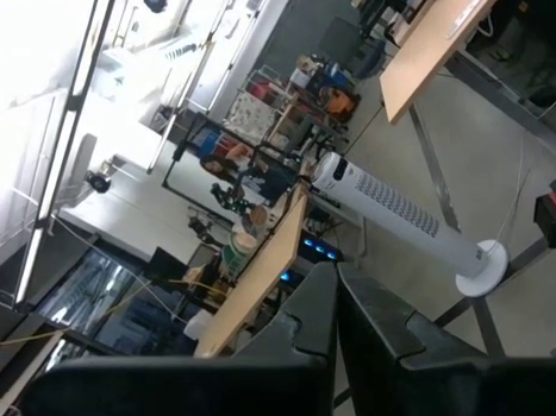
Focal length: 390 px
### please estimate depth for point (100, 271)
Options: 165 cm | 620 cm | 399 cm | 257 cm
399 cm

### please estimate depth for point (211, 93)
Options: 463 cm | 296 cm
463 cm

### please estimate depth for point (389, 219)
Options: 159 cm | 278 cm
159 cm

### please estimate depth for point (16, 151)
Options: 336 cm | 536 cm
336 cm

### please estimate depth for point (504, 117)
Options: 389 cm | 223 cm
223 cm

